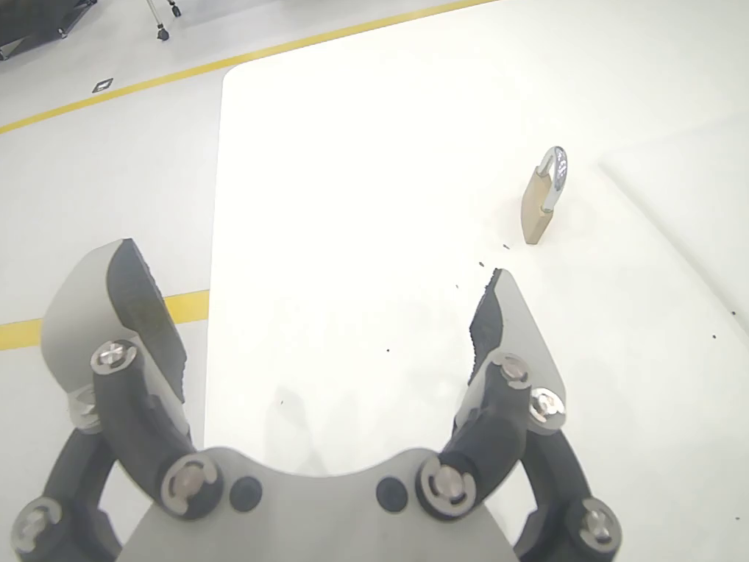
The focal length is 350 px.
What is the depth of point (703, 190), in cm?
24.3
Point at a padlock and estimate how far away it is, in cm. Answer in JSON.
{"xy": [541, 199], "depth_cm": 22.3}
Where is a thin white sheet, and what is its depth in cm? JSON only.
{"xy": [692, 246], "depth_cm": 22.4}
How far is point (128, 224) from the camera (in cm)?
144.4
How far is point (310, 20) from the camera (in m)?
2.138
